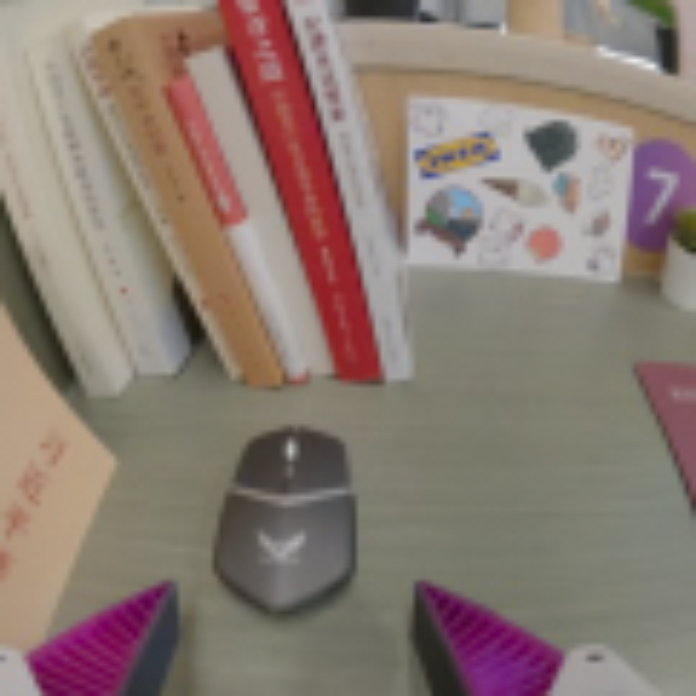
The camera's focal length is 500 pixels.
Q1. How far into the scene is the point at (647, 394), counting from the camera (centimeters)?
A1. 31.4 cm

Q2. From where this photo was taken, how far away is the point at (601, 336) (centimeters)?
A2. 36.7 cm

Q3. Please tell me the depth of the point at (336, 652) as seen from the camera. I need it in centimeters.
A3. 18.7 cm

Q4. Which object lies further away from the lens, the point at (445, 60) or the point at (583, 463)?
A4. The point at (445, 60)

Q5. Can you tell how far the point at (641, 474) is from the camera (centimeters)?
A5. 26.0 cm

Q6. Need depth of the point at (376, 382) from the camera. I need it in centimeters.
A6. 32.3 cm

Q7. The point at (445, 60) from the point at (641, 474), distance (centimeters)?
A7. 33.1 cm

